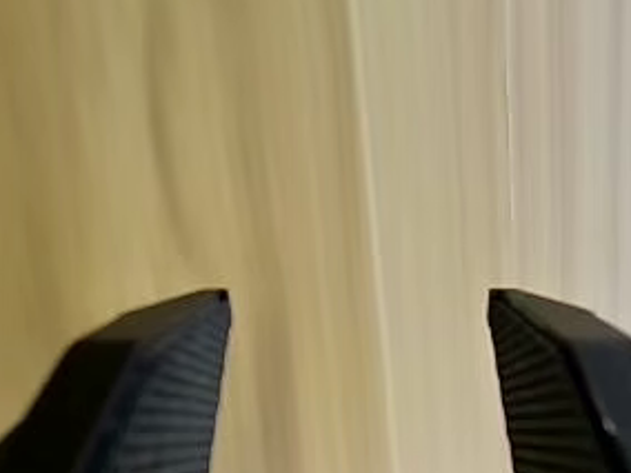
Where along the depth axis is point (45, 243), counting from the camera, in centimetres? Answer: 11.1
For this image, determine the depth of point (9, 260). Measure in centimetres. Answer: 10.6
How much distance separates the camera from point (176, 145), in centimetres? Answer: 13.6
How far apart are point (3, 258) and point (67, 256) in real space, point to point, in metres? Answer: 0.012
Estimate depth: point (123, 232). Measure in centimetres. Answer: 12.5
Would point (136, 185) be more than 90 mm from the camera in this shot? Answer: Yep.
